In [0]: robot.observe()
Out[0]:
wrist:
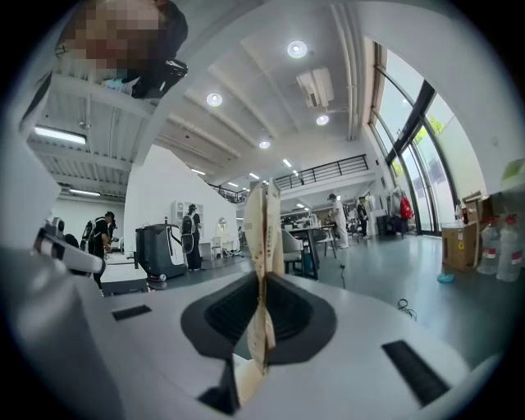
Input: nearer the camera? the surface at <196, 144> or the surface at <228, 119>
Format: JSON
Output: {"value": "surface at <228, 119>"}
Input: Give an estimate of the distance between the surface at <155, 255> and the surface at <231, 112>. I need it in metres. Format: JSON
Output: {"value_m": 6.40}
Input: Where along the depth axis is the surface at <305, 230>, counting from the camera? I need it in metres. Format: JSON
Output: {"value_m": 1.68}
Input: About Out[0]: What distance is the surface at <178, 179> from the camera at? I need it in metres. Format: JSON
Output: {"value_m": 3.55}
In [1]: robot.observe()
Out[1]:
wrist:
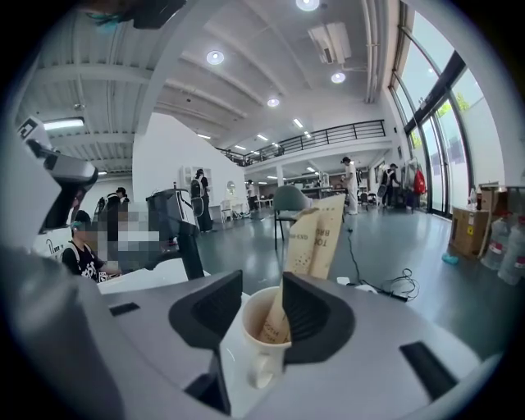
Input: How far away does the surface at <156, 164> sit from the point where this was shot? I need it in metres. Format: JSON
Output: {"value_m": 2.57}
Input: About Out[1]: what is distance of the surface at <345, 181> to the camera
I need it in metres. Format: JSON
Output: {"value_m": 3.17}
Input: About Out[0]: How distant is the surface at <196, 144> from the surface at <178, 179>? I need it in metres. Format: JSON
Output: {"value_m": 4.47}
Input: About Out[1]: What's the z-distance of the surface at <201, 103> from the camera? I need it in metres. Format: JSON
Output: {"value_m": 5.04}
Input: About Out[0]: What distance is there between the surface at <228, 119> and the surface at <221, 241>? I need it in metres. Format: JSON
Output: {"value_m": 5.77}
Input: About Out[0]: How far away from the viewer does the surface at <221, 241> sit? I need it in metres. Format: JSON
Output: {"value_m": 4.19}
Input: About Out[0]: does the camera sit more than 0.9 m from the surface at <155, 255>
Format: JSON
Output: {"value": true}
